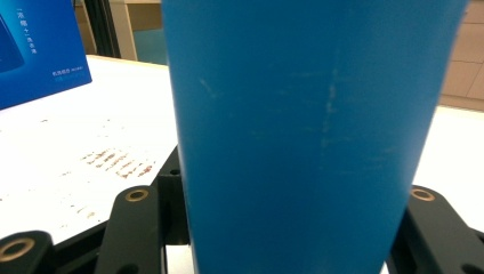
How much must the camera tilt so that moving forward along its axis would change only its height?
60 degrees

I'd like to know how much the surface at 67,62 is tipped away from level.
88 degrees

